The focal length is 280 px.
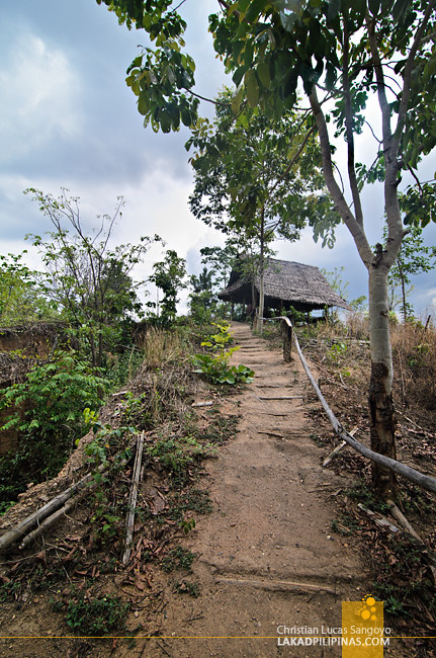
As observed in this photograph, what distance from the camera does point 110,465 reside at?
8.50 feet

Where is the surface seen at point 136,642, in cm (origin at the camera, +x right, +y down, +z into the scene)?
(-43, 164, 146)

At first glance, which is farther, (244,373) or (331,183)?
(244,373)

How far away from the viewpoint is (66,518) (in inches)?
87.5

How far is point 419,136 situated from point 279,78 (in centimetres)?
191

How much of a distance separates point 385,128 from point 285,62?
1533mm

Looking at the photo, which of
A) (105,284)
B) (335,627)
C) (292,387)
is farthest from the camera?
(105,284)

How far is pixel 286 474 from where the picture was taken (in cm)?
275

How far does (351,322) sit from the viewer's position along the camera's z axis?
8.30 m

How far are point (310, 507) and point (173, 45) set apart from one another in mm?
3919

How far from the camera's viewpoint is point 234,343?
9.59 metres

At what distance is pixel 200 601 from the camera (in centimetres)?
165

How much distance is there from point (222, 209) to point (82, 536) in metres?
16.6

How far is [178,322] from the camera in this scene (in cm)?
1091

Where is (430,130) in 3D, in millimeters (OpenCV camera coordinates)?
(1775, -1661, 2332)

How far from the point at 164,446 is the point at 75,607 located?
4.48 feet

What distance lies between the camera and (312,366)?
18.9 feet

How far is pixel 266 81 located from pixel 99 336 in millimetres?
5968

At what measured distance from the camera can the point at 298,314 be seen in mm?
10406

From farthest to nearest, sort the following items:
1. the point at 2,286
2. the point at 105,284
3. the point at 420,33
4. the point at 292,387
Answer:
1. the point at 2,286
2. the point at 105,284
3. the point at 292,387
4. the point at 420,33

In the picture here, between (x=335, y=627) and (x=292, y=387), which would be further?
(x=292, y=387)

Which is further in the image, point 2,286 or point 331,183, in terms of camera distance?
point 2,286

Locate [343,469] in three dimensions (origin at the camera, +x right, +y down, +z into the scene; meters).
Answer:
(1.22, 1.36, 2.71)
